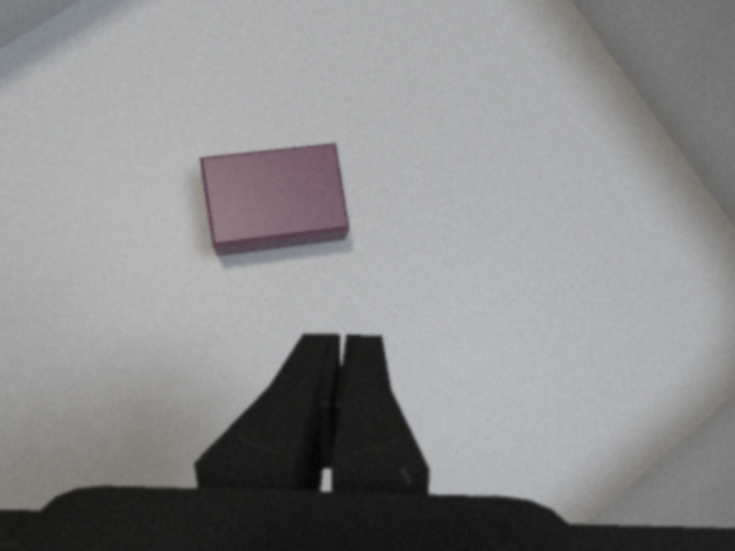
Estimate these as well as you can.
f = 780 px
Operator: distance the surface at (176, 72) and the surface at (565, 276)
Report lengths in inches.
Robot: About 5.8 in.
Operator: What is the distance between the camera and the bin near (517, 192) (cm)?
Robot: About 27.5 cm.
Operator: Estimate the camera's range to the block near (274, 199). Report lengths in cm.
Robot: About 24.3 cm.
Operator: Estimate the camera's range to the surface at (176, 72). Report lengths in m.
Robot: About 0.266 m.
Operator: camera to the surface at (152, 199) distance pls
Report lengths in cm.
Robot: About 26.0 cm.
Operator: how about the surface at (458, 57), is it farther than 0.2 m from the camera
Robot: Yes.
